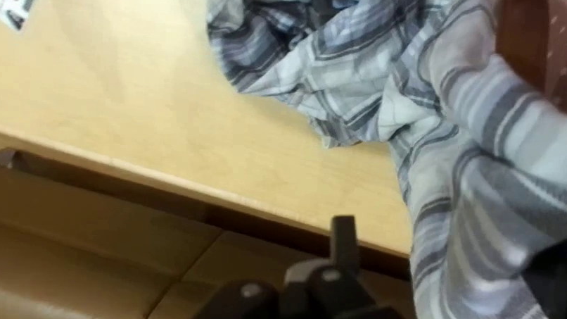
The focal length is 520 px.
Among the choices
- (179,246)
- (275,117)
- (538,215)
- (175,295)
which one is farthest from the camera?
(179,246)

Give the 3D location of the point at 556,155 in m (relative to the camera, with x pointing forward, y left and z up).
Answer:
(0.127, -0.071, 0.001)

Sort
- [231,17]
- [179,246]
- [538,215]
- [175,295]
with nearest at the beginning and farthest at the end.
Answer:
[538,215], [231,17], [175,295], [179,246]

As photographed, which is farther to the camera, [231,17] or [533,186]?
[231,17]

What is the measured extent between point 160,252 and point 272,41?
696 mm

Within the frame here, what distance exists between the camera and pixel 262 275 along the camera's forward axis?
1.070 meters

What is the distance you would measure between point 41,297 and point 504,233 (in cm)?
102.4

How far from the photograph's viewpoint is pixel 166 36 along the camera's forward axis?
0.680 m

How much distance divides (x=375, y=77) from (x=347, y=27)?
0.051 m

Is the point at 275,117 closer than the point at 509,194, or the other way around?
the point at 509,194

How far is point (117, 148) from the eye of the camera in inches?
30.46

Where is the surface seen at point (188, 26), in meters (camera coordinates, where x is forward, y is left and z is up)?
(0.665, 0.113, 0.161)

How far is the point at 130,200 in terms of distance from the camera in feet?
4.291

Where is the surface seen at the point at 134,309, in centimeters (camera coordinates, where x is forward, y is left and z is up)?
(96.2, 26.9, -27.4)

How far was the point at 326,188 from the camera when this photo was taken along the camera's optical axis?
67.9cm

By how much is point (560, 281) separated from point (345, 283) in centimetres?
6.2

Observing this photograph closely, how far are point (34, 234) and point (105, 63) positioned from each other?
21.77 inches

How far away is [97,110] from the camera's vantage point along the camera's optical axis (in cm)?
76.0

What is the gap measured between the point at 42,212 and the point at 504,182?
1.215 metres

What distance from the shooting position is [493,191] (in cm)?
13.8

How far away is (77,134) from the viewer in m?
0.789

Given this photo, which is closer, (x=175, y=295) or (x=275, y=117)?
(x=275, y=117)

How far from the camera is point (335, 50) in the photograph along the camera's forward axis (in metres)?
0.468
